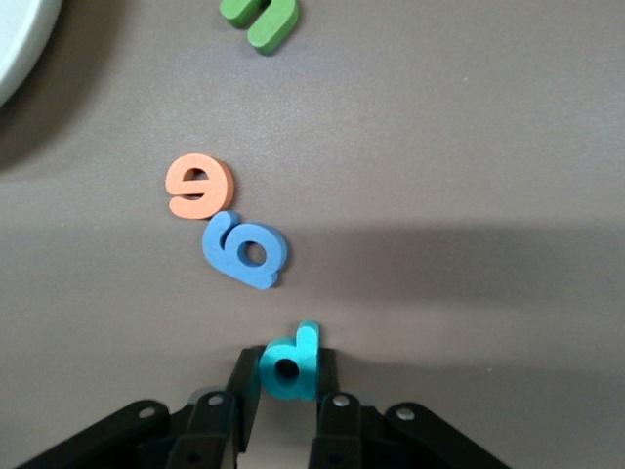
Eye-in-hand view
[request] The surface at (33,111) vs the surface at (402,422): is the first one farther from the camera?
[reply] yes
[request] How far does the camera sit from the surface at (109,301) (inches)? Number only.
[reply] 6.6
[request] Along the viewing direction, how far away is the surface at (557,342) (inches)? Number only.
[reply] 5.8
